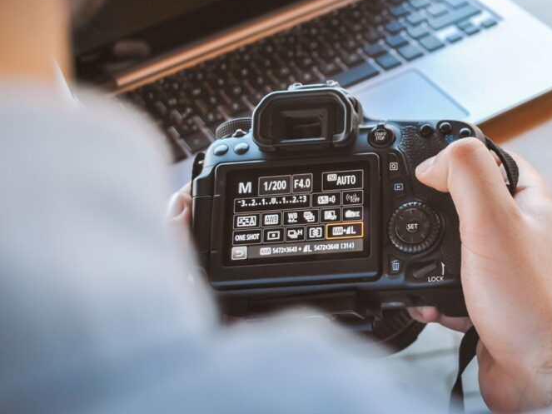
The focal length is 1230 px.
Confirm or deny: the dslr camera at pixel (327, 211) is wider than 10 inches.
nope
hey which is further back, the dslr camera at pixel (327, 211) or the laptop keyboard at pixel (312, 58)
the laptop keyboard
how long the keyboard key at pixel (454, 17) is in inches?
approximately 1.4 inches
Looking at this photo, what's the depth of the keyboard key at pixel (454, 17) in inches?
approximately 32.6 inches
